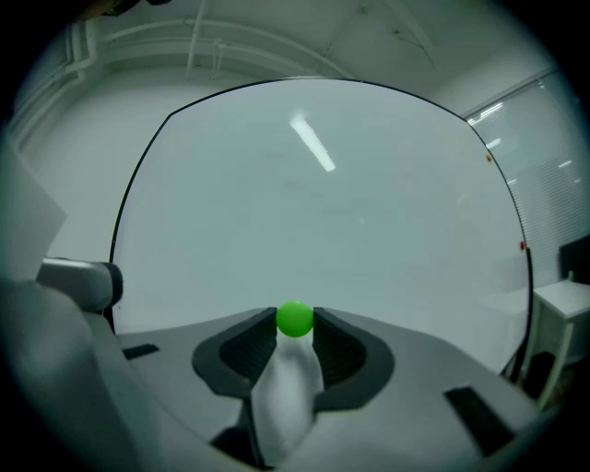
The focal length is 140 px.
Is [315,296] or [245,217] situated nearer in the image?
[315,296]

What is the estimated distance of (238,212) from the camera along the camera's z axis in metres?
0.16

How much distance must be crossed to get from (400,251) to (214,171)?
277mm

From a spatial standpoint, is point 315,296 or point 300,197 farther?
point 300,197

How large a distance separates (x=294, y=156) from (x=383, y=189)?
0.13 metres

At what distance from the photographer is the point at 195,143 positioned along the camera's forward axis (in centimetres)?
21.1

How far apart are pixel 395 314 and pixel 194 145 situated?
419mm

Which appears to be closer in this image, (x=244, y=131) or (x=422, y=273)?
(x=422, y=273)

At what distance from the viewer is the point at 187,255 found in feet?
0.50

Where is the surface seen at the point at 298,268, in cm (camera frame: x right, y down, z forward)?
(0.3, 3.4, 14.3)

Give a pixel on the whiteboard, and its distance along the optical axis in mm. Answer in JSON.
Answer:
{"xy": [323, 203], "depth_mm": 159}

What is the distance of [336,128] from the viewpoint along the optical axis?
194 mm

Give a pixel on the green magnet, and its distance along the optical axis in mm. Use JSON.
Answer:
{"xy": [295, 319], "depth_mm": 98}

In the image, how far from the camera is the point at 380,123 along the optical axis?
0.20 m

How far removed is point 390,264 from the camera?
0.14 m

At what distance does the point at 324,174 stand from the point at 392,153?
0.424 feet

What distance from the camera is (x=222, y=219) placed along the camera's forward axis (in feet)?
0.53

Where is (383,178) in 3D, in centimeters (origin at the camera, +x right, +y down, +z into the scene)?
(12.2, -8.0, 16.5)

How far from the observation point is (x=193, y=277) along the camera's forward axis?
5.74 inches
